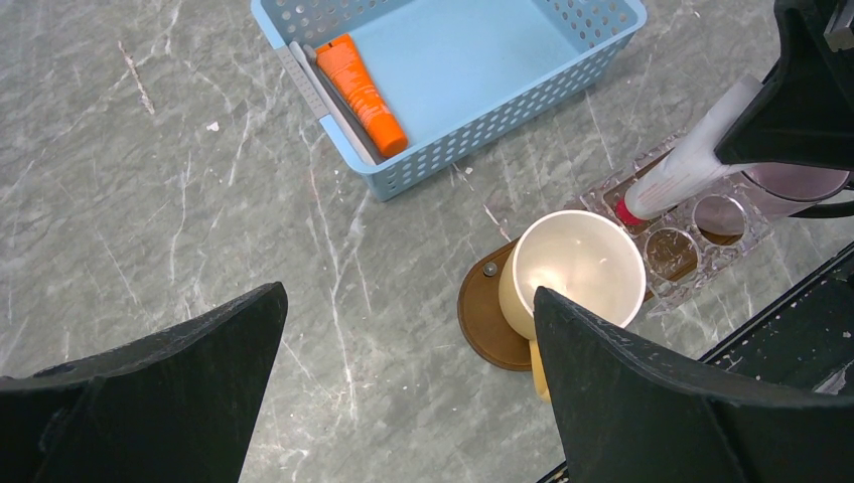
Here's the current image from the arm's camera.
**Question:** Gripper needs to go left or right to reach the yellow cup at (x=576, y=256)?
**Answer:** right

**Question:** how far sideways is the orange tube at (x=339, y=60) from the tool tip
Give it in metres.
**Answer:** left by 0.08 metres

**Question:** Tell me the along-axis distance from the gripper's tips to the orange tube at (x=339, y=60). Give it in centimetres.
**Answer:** 34 centimetres

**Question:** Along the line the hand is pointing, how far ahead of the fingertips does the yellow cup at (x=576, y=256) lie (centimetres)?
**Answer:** 10 centimetres

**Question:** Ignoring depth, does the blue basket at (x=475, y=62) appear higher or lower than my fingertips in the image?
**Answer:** higher

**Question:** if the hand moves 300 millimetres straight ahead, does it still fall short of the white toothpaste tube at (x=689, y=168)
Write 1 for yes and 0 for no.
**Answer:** 0

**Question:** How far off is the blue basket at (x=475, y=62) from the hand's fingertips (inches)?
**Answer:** 15 inches

